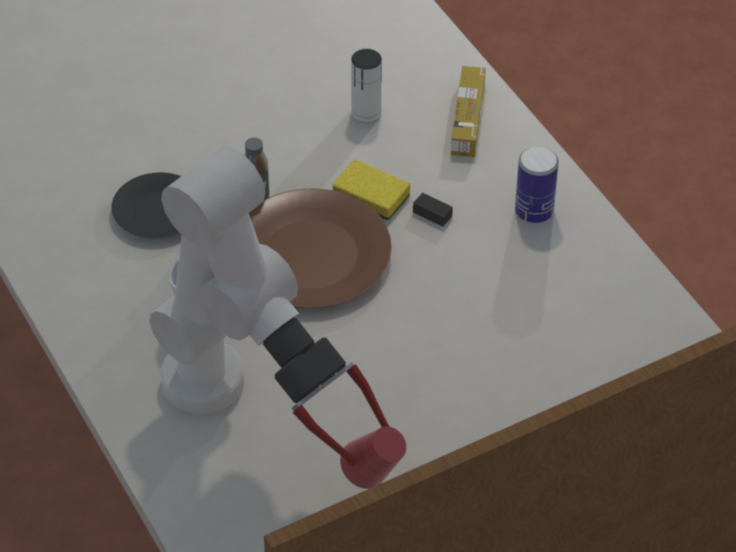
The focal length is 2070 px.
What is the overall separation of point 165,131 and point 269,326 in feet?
2.51

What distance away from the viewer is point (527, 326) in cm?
332.0

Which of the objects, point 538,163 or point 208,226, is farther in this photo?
point 538,163

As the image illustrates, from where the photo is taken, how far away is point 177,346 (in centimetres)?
310.4

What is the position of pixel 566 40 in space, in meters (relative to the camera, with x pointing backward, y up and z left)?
(-4.941, 0.561, -0.472)

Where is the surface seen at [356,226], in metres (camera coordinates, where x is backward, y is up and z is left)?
(-3.454, 0.082, 0.020)

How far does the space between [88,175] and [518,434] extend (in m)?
1.28

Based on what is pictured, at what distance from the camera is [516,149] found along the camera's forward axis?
3.59m

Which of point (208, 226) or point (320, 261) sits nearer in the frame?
point (208, 226)

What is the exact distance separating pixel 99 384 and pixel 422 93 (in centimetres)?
84.2

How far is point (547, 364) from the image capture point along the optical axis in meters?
3.27

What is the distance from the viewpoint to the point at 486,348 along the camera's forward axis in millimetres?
3290

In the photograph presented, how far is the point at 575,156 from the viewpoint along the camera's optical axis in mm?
4679

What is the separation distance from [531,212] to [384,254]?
260mm

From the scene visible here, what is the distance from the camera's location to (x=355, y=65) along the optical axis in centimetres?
354.0

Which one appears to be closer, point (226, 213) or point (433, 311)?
point (226, 213)

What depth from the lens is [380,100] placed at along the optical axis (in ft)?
11.85
